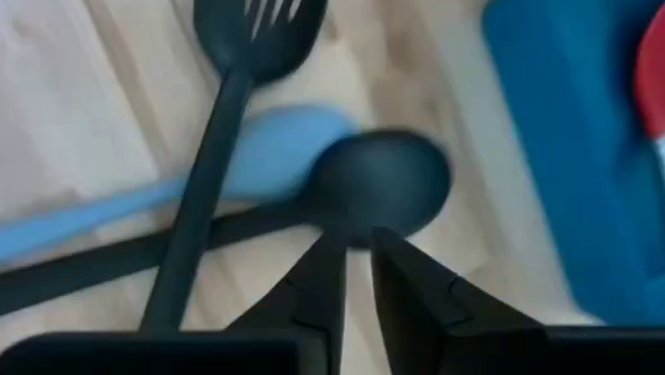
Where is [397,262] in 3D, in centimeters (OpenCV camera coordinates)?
(1.3, 1.6, 8.4)

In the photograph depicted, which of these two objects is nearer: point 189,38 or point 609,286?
point 189,38

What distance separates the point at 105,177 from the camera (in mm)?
220

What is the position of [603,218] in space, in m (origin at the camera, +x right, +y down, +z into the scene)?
(0.156, 0.018, 0.232)

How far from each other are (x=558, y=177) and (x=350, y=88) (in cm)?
14.2

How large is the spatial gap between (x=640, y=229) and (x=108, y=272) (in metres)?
0.360

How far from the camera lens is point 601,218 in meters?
0.233

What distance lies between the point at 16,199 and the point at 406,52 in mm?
240

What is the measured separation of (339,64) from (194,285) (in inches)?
6.20

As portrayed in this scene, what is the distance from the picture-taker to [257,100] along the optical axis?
0.780ft

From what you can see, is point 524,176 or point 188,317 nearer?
point 188,317

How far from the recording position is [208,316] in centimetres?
23.4

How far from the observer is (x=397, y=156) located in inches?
9.70

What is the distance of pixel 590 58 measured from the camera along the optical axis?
28.9cm

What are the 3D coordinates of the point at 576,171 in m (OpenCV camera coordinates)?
(0.143, -0.010, 0.237)

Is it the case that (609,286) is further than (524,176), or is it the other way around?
(524,176)

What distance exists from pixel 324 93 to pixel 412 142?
6.3cm

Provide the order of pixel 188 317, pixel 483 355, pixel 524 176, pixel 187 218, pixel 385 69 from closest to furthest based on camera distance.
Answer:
pixel 483 355 < pixel 187 218 < pixel 188 317 < pixel 385 69 < pixel 524 176

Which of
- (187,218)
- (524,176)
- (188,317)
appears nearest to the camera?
(187,218)

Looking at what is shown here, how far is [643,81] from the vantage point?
0.922 ft

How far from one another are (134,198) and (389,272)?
7.02 inches

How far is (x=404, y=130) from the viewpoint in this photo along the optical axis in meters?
0.257

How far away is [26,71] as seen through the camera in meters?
0.210
